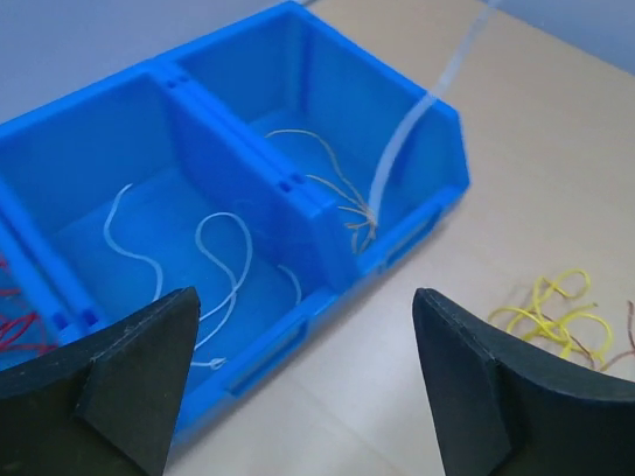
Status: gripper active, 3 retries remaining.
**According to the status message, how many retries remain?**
3 retries

**Could you figure out which of point (x=22, y=331) and point (x=586, y=372) is farther away?**
Point (x=22, y=331).

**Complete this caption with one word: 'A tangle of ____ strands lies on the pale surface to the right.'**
Yellow

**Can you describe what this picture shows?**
A gripper with two dark fingers is over a pale surface beside open blue bins containing thin strands, with more strands lying loose to the right.

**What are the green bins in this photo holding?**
The bins are blue rather than green, and they hold thin strands or strings.

